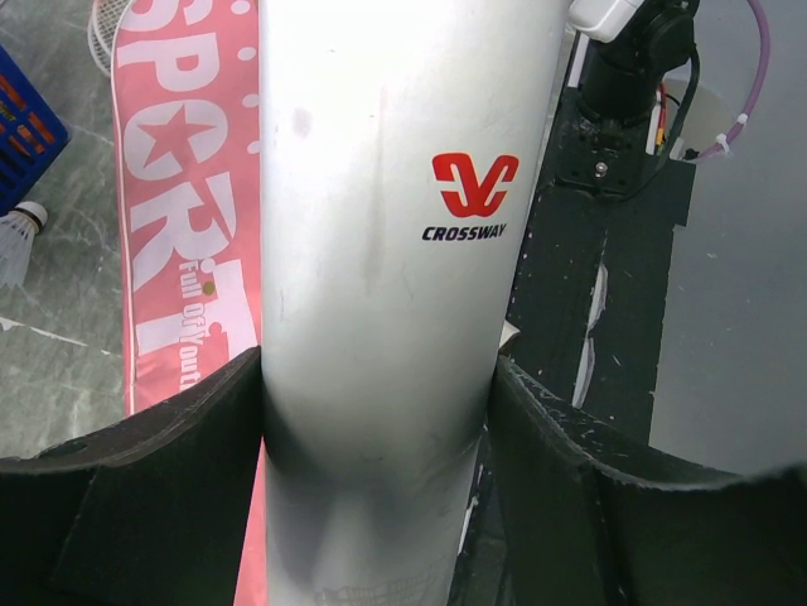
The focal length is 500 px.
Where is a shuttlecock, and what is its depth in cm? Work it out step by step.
Position in the image: (27, 220)
Opposite edges: (23, 202), (23, 280)
Span in pixels = 280 - 202 = 78 px
Actual span ≈ 7.2 cm
Distance = focal length * actual span / span in pixels = 500 * 7.2 / 78 = 46.2 cm
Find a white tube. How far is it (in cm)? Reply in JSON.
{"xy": [405, 107], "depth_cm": 8.5}
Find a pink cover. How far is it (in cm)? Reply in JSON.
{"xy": [185, 56], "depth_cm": 49.4}
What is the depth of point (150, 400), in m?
0.375
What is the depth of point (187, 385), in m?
0.377
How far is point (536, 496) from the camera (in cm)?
9.4
